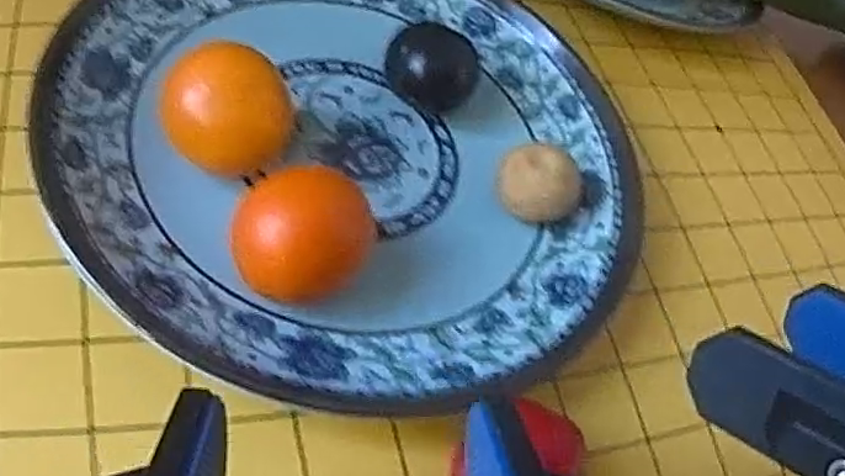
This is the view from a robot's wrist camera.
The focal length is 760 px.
[request] How much jaw opening does the small dark purple-black round fruit at pixel (430,63) require? In cm, please.
[reply] 2.8
[request] How far into the scene is the blue plate at pixel (471,302), counting from the camera? In cm, please.
[reply] 19.3
[request] How much is the width of the small pale tan round fruit at pixel (540,185)? In cm, please.
[reply] 2.5
[request] Estimate the real-world distance between the small dark purple-black round fruit at pixel (430,63) and the small pale tan round fruit at pixel (540,185). In cm, please.
[reply] 4.8
